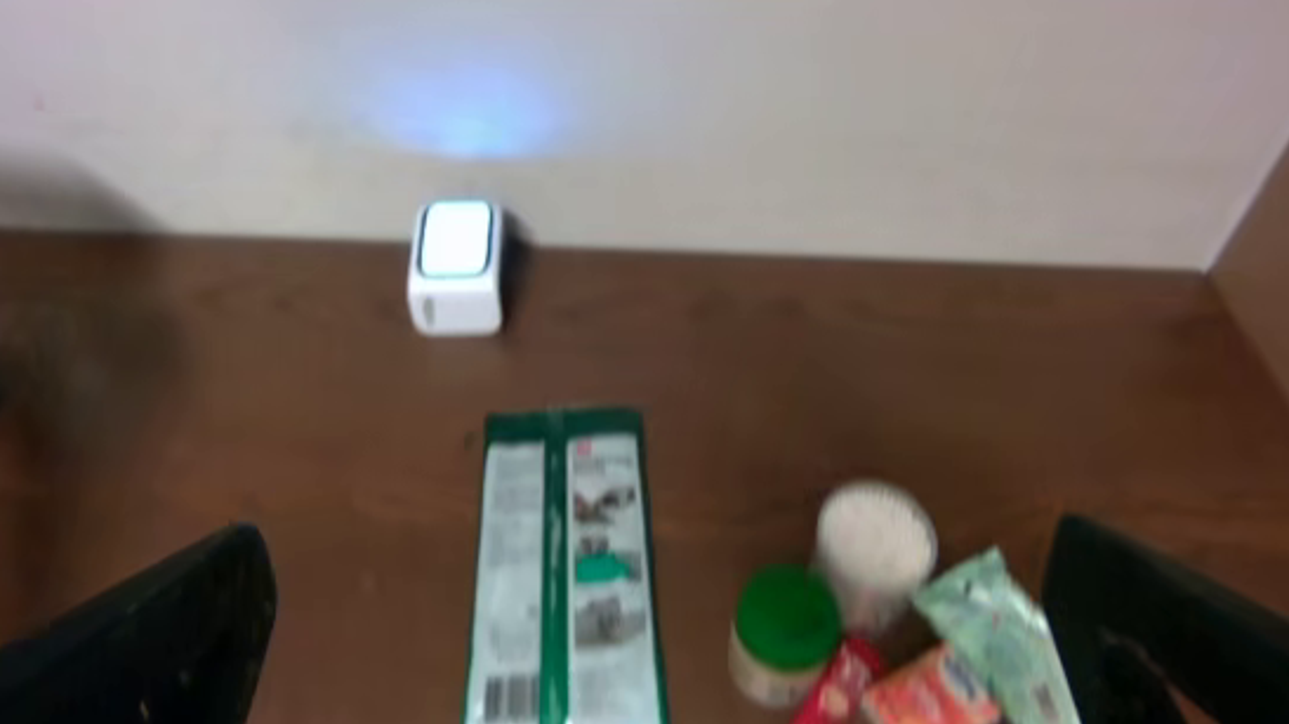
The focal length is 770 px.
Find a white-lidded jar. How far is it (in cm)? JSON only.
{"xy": [875, 534], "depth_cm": 52.9}
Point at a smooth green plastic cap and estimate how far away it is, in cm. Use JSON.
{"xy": [785, 607], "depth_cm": 48.7}
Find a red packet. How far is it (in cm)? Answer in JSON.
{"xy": [849, 675], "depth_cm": 51.6}
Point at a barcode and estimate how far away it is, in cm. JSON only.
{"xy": [507, 689], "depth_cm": 51.8}
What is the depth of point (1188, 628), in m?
0.07
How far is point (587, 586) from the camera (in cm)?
56.8
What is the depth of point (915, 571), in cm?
50.9
